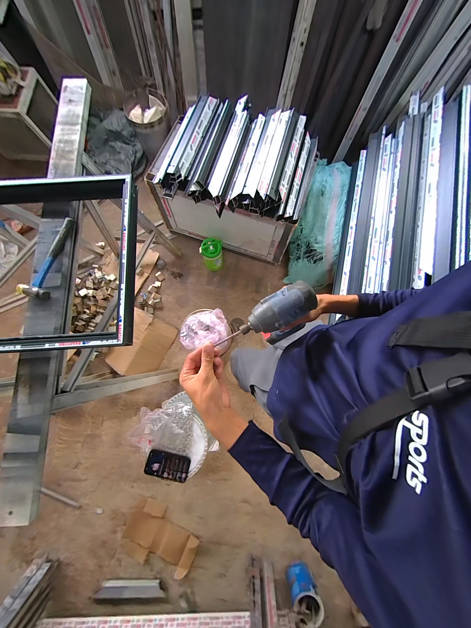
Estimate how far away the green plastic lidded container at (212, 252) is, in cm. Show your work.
Edge pixels: (211, 237), (211, 271)
Physical span parallel to the image plane ≈ 23.2 cm
Apparent span = 271 − 237 = 34 px
Focal length ≈ 210 px
Distance = focal length × physical span / apparent span = 210 × 23.2 / 34 = 143.3 cm
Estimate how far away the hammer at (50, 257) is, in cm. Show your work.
Edge pixels: (73, 219), (19, 294)
Physical span parallel to the image plane ≈ 31.0 cm
Apparent span = √((73 − 19)² + (294 − 219)²) = 92 px
Distance = focal length × physical span / apparent span = 210 × 31.0 / 92 = 70.8 cm
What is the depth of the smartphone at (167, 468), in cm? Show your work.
Edge pixels: (145, 461), (189, 471)
Physical span parallel to the image plane ≈ 16.5 cm
Apparent span = √((189 − 145)² + (471 − 461)²) = 45 px
Distance = focal length × physical span / apparent span = 210 × 16.5 / 45 = 77.0 cm
